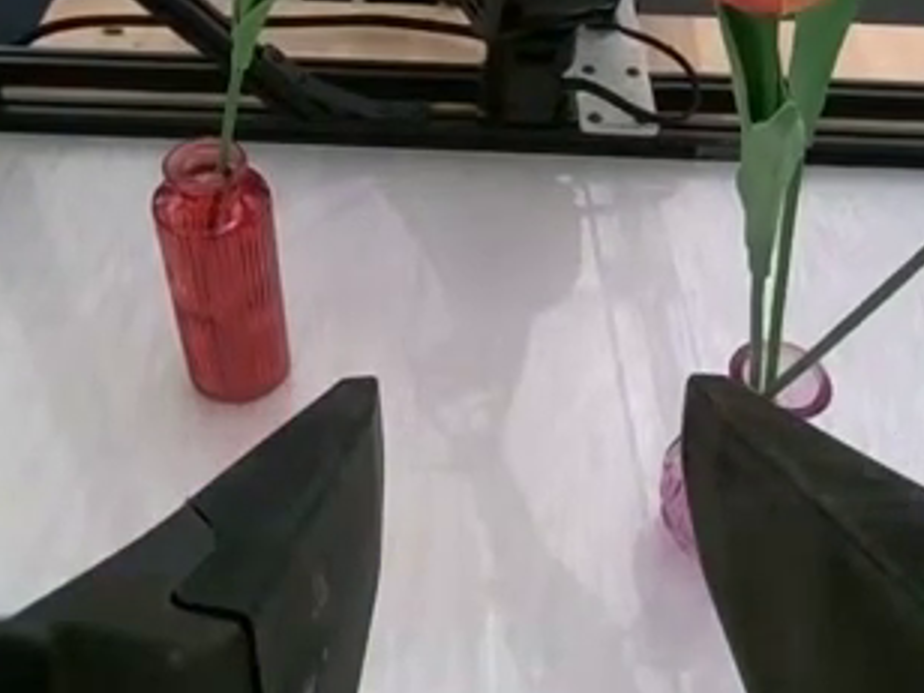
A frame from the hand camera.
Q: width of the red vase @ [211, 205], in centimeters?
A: 4.9 centimeters
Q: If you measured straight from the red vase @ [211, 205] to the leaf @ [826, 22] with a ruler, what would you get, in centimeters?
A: 26.9 centimeters
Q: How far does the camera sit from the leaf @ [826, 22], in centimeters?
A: 22.0 centimeters
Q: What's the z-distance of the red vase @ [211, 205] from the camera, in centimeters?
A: 41.2 centimeters
